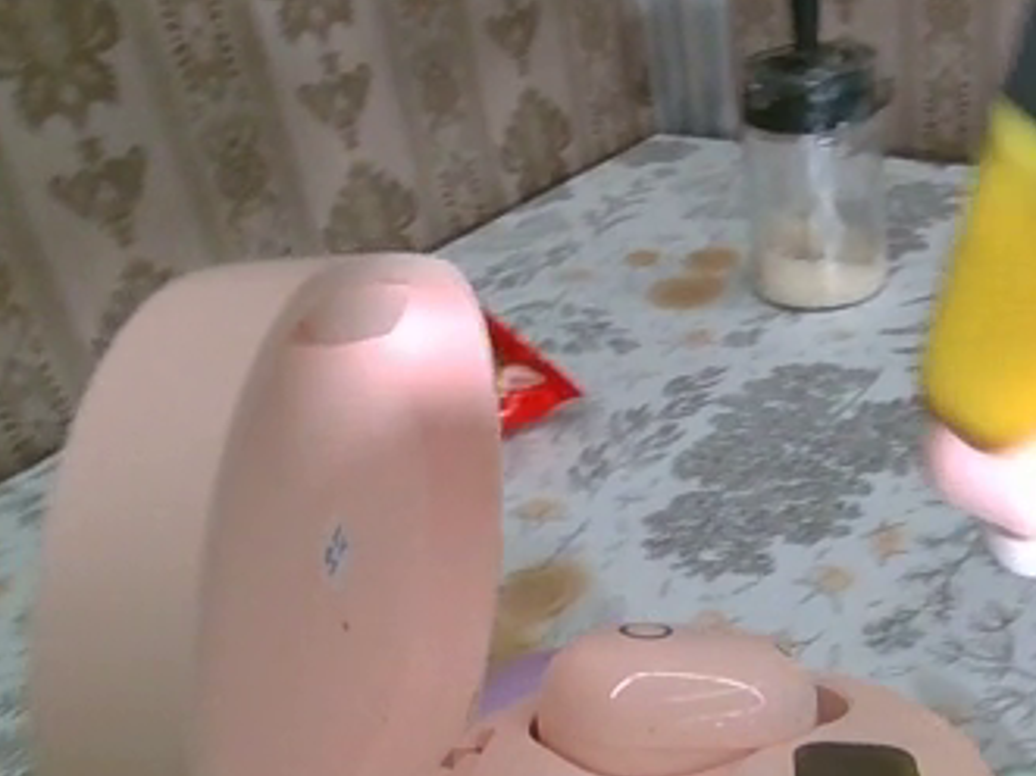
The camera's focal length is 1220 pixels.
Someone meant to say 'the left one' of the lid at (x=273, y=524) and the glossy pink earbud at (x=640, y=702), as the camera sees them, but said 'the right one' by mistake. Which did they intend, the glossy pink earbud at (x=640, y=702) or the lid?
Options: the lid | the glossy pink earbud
the lid
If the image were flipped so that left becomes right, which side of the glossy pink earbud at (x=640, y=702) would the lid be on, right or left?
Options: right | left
right
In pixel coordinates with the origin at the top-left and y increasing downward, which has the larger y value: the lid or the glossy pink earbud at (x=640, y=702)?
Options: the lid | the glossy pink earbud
the glossy pink earbud
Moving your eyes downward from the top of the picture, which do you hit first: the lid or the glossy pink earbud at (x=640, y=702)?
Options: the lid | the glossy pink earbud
the lid
